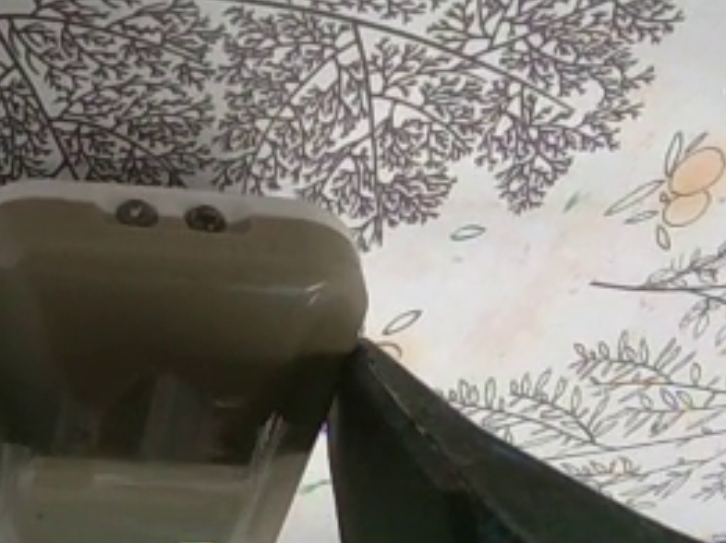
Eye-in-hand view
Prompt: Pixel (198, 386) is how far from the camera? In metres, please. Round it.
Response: Approx. 0.13 m.

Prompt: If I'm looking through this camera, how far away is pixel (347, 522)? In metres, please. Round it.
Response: Approx. 0.14 m.

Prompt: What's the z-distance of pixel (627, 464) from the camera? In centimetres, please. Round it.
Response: Approx. 24 cm.

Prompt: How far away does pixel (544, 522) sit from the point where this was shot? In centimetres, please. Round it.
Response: Approx. 9 cm.

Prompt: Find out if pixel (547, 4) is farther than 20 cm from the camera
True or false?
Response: False.

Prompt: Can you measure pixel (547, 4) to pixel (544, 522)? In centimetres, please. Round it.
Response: Approx. 9 cm.

